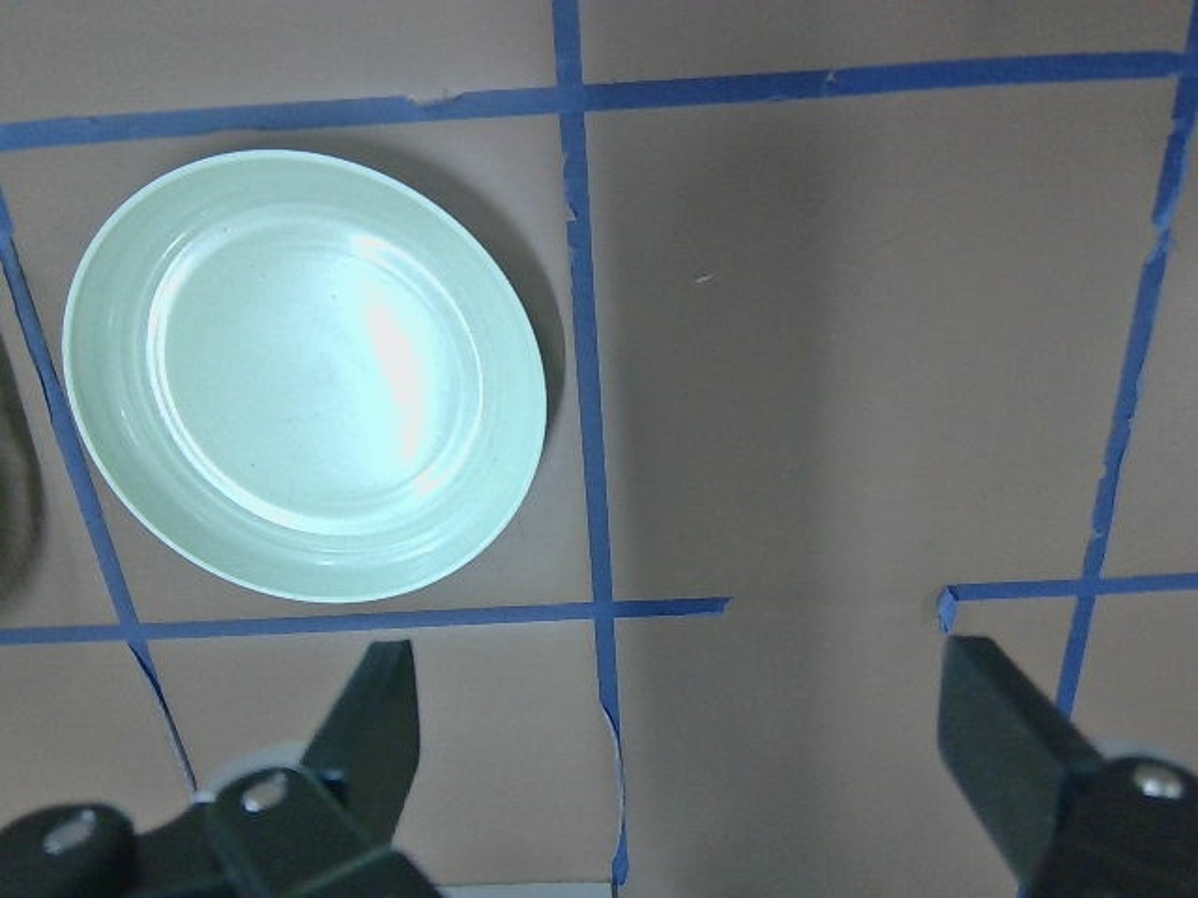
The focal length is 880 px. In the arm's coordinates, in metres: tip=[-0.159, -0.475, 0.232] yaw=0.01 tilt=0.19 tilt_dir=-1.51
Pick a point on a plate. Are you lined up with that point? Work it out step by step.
Plate: pixel (306, 375)
Spot straight below the gripper: (645, 325)
Error right in the picture ≈ -0.147 m
Error up in the picture ≈ -0.017 m
Picture right, in the arm's axes = (cos(yaw), sin(yaw)) = (cos(0.01), sin(0.01)) = (1.000, 0.010)
Picture up, in the arm's axes = (-sin(yaw), cos(yaw)) = (-0.010, 1.000)
Move = error right * picture right + error up * picture up = -0.147 * (1.000, 0.010) + (-0.017) * (-0.010, 1.000) = (-0.147, -0.018) m
New position = tip + move = (-0.159, -0.475) + (-0.147, -0.018) = (-0.306, -0.493) m
Length of the move = sqrt((-0.147)^2 + (-0.018)^2) = 0.148 m
Lined up (within 0.02 m)? 0.148 >= 0.02, so no
